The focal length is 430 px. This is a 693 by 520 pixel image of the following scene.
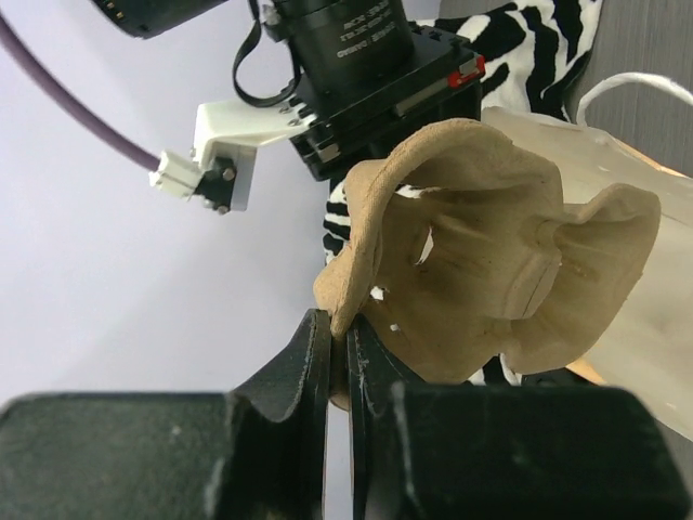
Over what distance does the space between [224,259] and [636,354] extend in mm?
584

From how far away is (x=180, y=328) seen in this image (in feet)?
2.253

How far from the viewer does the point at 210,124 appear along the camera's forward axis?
20.9 cm

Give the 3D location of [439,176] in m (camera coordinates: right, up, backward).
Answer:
(0.031, 0.029, -0.144)

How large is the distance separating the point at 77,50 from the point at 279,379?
28.15 inches

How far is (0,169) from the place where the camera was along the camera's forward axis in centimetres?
57.2

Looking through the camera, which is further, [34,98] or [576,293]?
[34,98]

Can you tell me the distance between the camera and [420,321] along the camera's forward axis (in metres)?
0.181

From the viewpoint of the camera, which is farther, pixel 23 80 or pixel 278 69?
pixel 278 69

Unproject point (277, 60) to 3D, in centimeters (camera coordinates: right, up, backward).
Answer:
(-11.9, 34.5, -72.2)

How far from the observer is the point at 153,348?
67.0 centimetres

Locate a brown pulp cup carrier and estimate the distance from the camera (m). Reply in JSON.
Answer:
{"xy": [487, 260], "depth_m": 0.181}

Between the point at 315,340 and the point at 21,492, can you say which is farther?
the point at 315,340

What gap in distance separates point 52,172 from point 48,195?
33 millimetres

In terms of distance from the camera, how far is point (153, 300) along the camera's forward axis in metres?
0.666

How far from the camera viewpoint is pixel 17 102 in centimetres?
57.4

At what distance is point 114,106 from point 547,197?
66.3cm

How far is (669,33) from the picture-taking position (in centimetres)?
47.4
